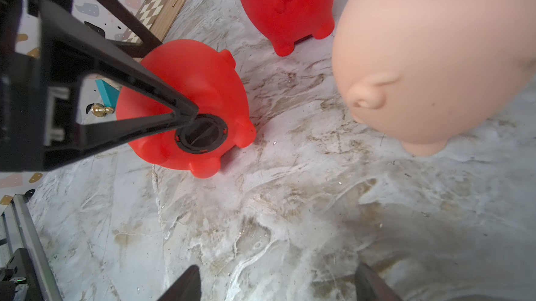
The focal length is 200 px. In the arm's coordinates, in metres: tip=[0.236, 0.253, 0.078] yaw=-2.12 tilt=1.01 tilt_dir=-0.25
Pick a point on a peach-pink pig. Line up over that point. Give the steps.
Peach-pink pig: pixel (432, 58)
Where the gripper would land: (317, 275)
Gap right in the picture ≈ 0.078 m
Gap up in the picture ≈ 0.074 m
Picture right, in the arm's axes = (cos(yaw), sin(yaw)) = (cos(-2.12), sin(-2.12)) = (-0.522, -0.853)
Picture up, in the arm's axes = (-sin(yaw), cos(yaw)) = (0.853, -0.522)
Move = gap right × picture right + gap up × picture up = 0.078 × (-0.522, -0.853) + 0.074 × (0.853, -0.522) = (0.022, -0.105) m
New position = tip + move = (0.236, 0.253) + (0.022, -0.105) = (0.258, 0.148) m
Distance to move = √(0.022² + (-0.105)²) = 0.107 m
Lined up before the move (within 0.02 m)? 0.107 ≥ 0.02, so no
